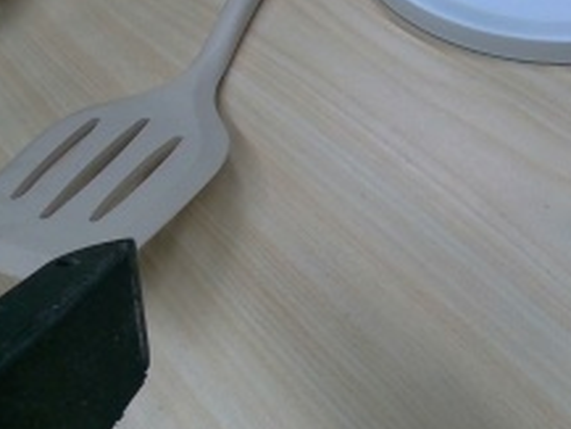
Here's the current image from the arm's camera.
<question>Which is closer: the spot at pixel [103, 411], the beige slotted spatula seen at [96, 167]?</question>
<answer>the spot at pixel [103, 411]</answer>
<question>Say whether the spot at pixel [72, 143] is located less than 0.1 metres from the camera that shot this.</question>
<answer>no</answer>
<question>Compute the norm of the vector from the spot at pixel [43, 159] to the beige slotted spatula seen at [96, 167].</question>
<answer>2.0 centimetres</answer>
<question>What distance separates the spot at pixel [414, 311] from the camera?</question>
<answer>19.2 centimetres</answer>
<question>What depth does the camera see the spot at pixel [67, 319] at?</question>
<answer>7.3 centimetres</answer>
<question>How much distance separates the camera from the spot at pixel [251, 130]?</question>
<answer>24.7 centimetres</answer>
